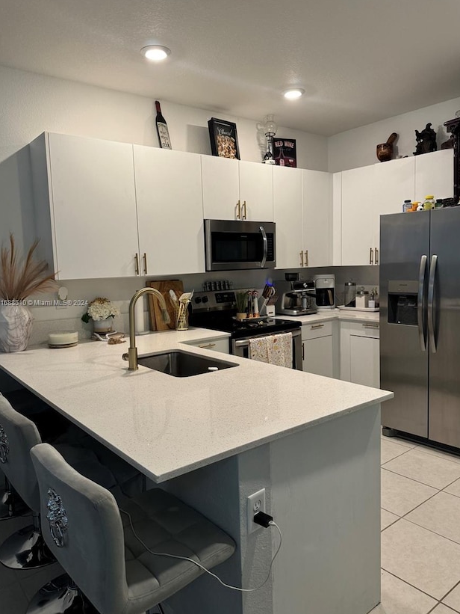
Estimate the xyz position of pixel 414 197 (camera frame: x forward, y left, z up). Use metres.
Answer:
(3.96, -1.58, 0.94)

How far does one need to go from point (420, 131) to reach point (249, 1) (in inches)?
94.1

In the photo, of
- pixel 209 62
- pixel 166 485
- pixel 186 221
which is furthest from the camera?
pixel 186 221

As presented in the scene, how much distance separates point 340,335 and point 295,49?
8.13ft

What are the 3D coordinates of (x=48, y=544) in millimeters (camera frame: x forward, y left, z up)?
(1479, 576, -756)

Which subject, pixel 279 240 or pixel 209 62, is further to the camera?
pixel 279 240

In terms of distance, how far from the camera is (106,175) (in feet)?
10.2

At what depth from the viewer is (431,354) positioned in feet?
11.1

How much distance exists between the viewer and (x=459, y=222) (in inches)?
123

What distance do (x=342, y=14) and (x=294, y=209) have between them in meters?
1.95

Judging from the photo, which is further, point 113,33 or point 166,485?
point 113,33

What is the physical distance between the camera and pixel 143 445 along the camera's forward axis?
1.43 meters

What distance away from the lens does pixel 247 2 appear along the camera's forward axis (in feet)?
7.43

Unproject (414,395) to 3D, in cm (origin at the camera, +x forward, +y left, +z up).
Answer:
(353, -141, -68)

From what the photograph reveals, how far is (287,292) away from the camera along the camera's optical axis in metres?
4.47

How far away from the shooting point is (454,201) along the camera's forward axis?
134 inches

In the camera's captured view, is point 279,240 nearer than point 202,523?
No

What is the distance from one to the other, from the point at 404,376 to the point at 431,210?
1264 millimetres

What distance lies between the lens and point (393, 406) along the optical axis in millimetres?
3684

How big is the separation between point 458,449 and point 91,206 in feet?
10.2

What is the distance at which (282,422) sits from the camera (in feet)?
5.18

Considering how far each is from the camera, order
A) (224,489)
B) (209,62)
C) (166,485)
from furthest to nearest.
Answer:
(209,62), (166,485), (224,489)

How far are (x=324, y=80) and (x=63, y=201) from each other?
2.01 metres
